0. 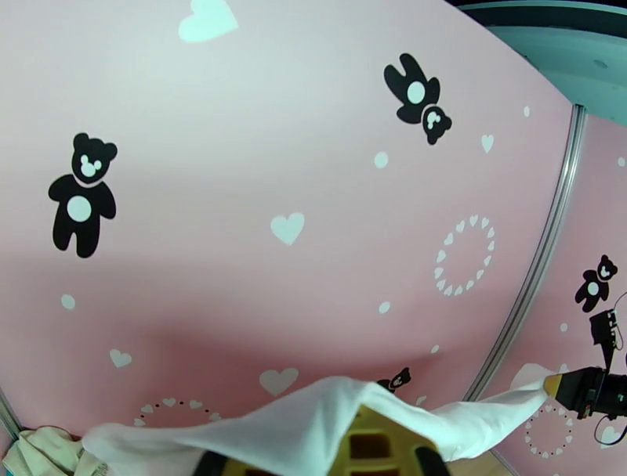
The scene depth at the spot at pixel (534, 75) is 49.4 centimetres.
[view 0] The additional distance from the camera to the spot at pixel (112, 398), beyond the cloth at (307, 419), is 32.6 centimetres.
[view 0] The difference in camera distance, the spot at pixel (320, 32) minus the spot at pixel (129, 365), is -5.7 centimetres.
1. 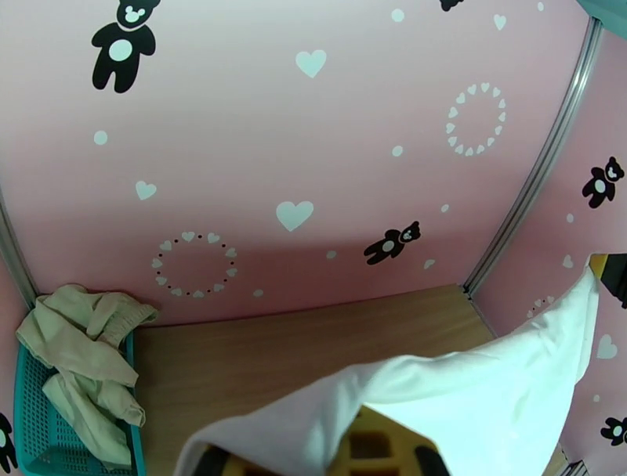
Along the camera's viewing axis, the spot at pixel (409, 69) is 46.2 centimetres out.
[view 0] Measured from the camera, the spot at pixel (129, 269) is 35.5 centimetres away.
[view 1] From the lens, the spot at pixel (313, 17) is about 36.7 centimetres away.
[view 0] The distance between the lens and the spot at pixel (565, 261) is 64.3 centimetres.
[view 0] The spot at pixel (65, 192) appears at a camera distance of 28.7 centimetres.
